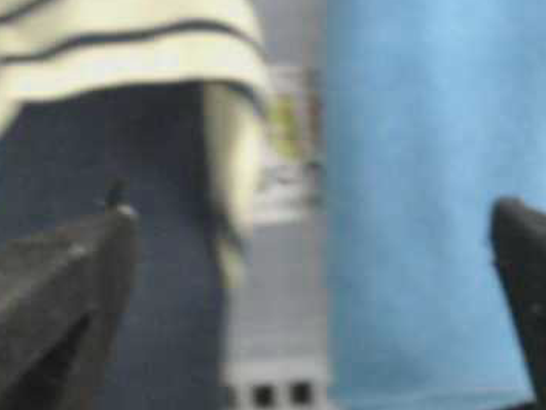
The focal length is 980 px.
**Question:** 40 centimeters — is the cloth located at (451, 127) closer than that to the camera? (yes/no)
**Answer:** yes

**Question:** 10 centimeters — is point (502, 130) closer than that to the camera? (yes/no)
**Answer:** no

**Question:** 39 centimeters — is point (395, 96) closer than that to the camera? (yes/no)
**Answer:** yes

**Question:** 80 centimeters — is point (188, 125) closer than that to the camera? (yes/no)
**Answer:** yes

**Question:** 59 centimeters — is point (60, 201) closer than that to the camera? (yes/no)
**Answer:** yes

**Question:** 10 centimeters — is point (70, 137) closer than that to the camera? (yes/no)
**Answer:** no

